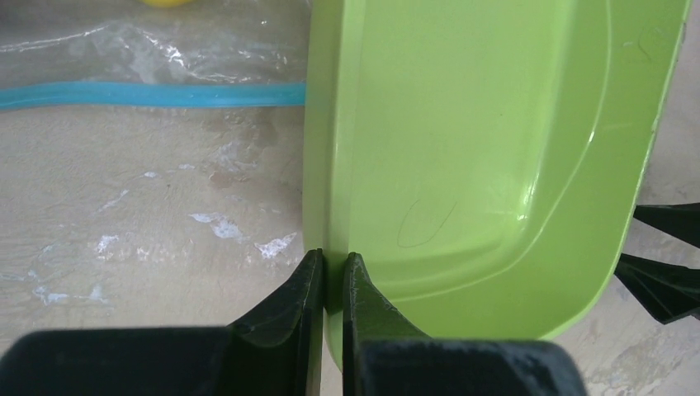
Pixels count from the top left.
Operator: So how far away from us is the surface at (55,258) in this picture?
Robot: The surface at (55,258) sits about 22.3 cm away.
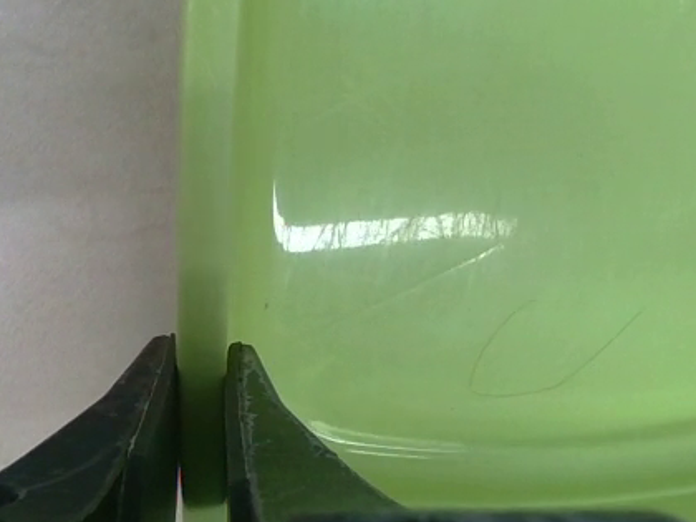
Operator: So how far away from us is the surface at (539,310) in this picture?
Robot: The surface at (539,310) sits about 23.4 cm away.
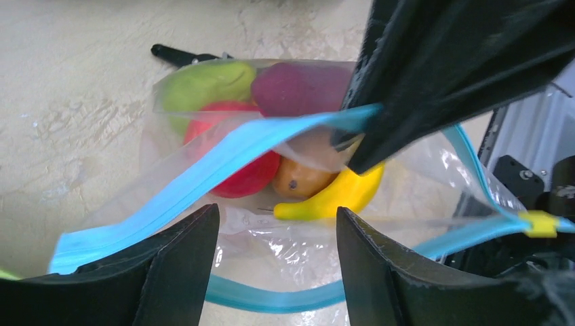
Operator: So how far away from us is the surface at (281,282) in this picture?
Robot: The surface at (281,282) sits about 28.6 cm away.
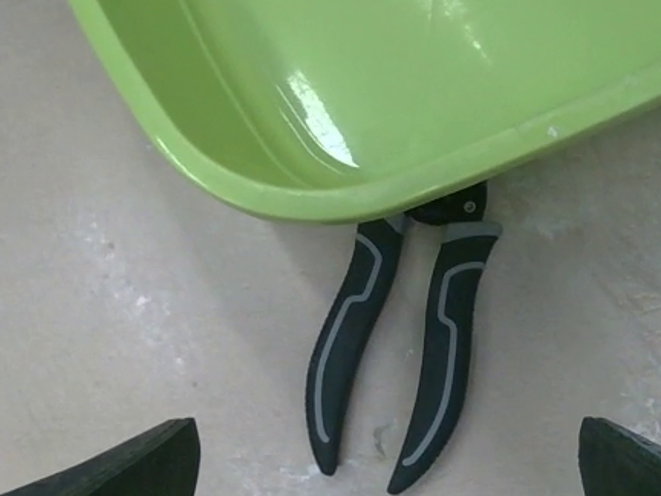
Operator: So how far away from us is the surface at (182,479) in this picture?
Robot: The surface at (182,479) sits about 13.5 cm away.
